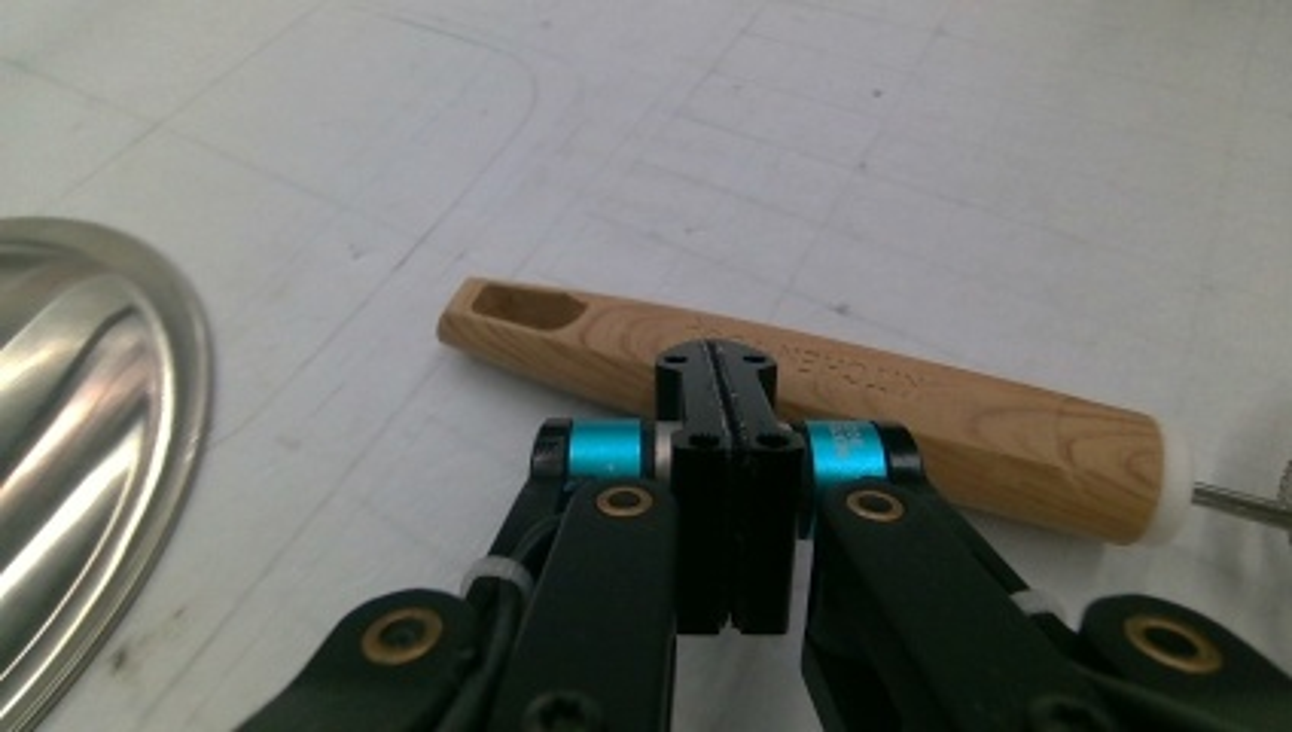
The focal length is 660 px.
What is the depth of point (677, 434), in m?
0.074
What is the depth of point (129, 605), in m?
0.109
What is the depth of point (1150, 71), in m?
0.163
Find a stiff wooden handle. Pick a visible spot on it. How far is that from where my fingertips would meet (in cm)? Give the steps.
Where the fingertips would meet: pixel (706, 403), depth ≈ 11.2 cm
Stiff wooden handle: pixel (793, 398), depth ≈ 9.7 cm
Forward = object depth − fingertip depth = 9.7 − 11.2 = -1.5 cm
Right of the fingertips ≈ 1.1 cm
Down from the fingertips ≈ -0.2 cm
Total distance = √(forward² + right² + down²) = √((-1.5)² + 1.1² + (-0.2)²) = 1.9 cm
